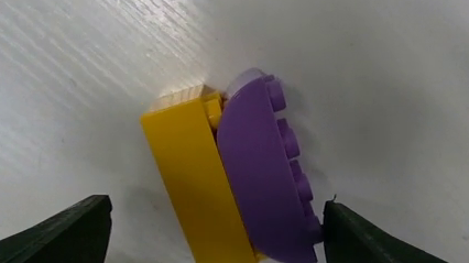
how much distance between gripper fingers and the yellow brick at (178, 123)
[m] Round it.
About 0.04m
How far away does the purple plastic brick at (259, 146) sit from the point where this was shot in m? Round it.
About 0.13m
